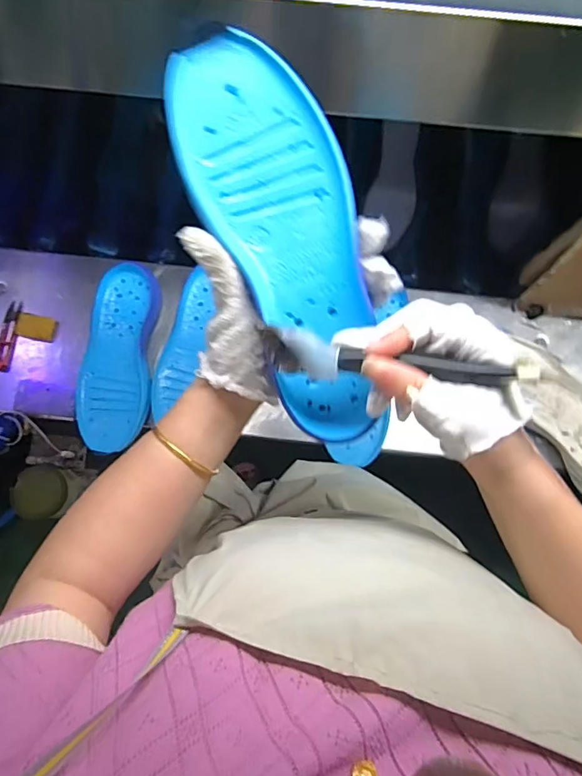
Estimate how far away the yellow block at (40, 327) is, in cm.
70.2
